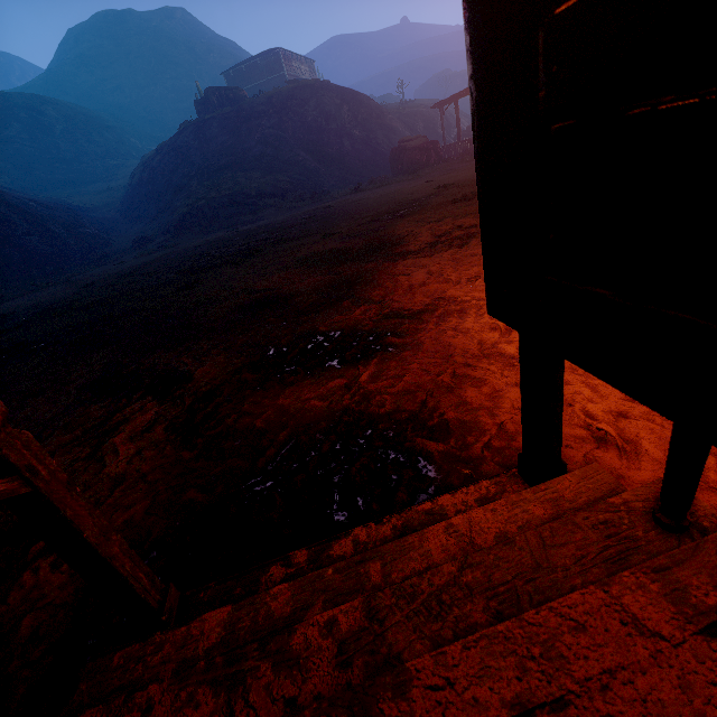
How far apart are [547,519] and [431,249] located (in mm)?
5033

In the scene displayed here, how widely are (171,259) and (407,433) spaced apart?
14.3m

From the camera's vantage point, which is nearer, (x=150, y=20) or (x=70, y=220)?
(x=70, y=220)

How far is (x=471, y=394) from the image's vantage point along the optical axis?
2.31 metres

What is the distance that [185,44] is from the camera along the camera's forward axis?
2648 inches

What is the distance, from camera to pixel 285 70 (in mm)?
41094

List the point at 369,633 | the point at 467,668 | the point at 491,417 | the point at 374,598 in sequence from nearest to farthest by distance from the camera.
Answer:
1. the point at 467,668
2. the point at 369,633
3. the point at 374,598
4. the point at 491,417

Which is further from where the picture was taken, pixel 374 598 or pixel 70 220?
pixel 70 220

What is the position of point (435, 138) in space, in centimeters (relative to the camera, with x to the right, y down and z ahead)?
(755, -2165, 3525)

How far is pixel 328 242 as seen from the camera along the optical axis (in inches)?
310

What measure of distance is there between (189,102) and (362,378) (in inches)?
3225

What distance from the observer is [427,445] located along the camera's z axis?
2.01m

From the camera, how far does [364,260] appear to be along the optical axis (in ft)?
20.2

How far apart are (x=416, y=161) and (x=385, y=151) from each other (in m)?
9.55

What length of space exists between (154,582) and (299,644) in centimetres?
75

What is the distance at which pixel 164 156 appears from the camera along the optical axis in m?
30.2

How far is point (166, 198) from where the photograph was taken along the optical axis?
27562 mm

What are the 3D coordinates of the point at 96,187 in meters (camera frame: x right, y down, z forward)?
(-31.26, -20.42, 42.84)

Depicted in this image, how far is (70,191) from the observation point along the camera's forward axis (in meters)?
40.7

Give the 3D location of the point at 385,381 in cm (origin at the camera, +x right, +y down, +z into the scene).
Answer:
(21, 17, 271)

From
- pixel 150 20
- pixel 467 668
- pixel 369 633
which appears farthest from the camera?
pixel 150 20

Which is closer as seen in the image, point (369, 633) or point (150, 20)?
point (369, 633)

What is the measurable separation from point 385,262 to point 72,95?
8921cm
